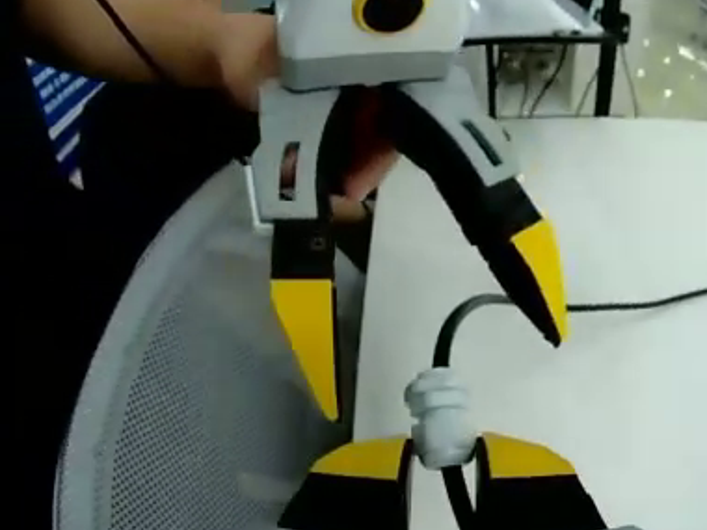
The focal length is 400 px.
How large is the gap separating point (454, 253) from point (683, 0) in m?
5.561

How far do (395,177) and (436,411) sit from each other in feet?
1.366

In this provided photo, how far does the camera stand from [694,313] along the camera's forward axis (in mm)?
266

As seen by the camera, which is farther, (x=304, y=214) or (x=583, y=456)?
(x=583, y=456)

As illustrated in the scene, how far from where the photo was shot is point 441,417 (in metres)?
0.114

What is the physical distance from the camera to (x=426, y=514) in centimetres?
23.6

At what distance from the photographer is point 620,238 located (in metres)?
0.348

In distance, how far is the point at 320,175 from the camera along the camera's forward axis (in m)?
0.145

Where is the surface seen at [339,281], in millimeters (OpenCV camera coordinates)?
(-14, 17, 394)

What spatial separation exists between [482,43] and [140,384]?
1.822ft

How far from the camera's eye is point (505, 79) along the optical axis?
2.136 metres

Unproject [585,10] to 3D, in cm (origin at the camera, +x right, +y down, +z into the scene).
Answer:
(31.2, -36.7, 40.1)

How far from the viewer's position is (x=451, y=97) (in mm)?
152

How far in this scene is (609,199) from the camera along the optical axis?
38.7cm

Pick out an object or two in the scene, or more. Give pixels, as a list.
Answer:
- thin black cable (691,291)
- small white cable gland (441,419)

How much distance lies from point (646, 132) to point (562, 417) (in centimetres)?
47.9

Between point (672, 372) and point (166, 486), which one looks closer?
point (166, 486)

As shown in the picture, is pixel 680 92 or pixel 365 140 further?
pixel 680 92
